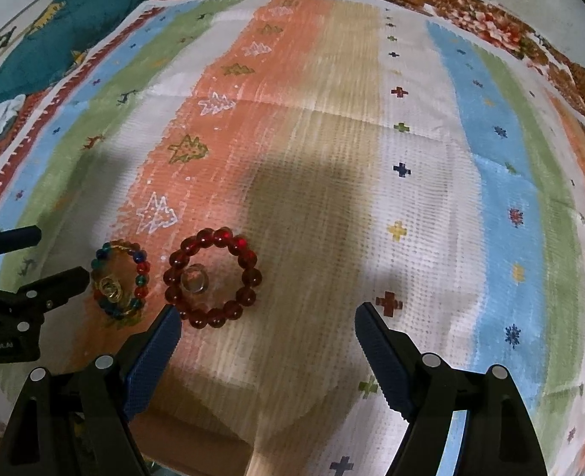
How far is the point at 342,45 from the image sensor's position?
0.293 metres

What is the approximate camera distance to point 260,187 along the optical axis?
0.669ft

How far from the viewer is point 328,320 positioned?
0.166 meters

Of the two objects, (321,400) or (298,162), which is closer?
(321,400)

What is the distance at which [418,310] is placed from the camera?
0.166 metres

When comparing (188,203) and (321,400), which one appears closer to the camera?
(321,400)

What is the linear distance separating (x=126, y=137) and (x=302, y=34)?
0.287 m

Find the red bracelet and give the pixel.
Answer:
(213,277)

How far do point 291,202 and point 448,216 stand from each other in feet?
0.438

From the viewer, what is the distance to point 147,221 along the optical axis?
192mm

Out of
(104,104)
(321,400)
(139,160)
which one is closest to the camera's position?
(321,400)

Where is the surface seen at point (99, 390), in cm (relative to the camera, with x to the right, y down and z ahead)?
(-5.5, 4.5, 5.2)

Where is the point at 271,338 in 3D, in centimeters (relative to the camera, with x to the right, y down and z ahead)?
(-1.3, 6.5, 16.2)

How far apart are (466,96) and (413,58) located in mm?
95

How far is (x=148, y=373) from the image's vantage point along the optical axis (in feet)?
0.241

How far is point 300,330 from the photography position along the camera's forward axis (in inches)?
6.47

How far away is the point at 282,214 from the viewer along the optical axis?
195 millimetres

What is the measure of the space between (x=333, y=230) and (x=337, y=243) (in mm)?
10
